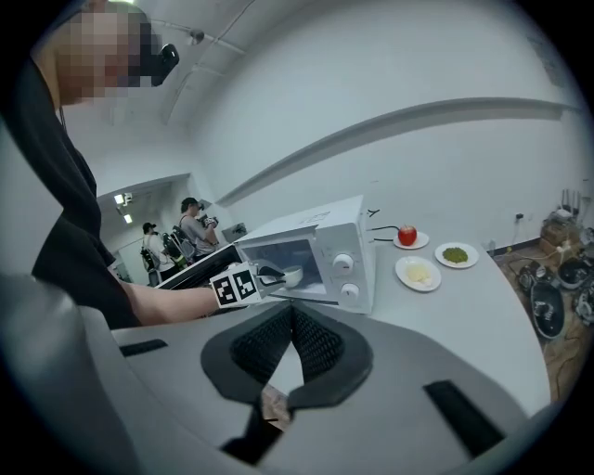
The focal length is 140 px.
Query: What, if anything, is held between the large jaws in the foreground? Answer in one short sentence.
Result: The jaws in the foreground aren't holding anything.
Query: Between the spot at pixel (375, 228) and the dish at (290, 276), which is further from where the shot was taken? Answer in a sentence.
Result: The spot at pixel (375, 228) is the more distant one.
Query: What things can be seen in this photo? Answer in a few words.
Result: Microwave, table, plates of food, people, gripper
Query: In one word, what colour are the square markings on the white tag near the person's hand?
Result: Black
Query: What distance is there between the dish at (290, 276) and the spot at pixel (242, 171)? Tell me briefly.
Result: Around 1728 mm.
